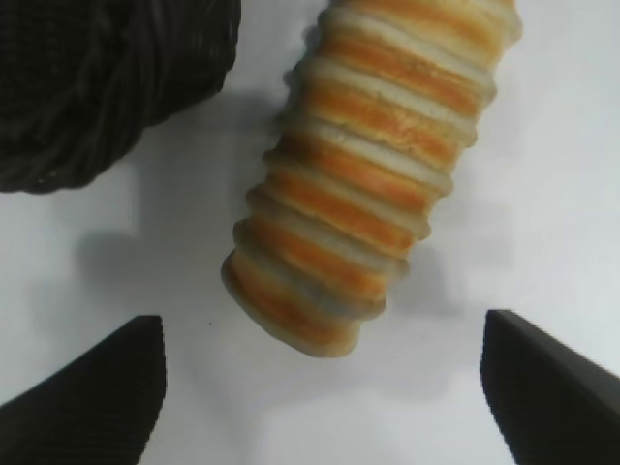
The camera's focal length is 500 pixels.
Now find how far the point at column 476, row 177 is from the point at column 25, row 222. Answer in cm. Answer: My estimate is 17.3cm.
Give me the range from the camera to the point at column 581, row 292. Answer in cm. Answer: Around 16.5cm.
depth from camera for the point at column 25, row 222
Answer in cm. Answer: About 19.9cm.
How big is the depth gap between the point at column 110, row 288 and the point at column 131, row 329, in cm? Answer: Roughly 8.3cm farther from the camera.
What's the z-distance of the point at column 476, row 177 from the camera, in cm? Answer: Looks like 17.2cm.
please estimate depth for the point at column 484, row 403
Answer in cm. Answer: Close to 16.9cm.
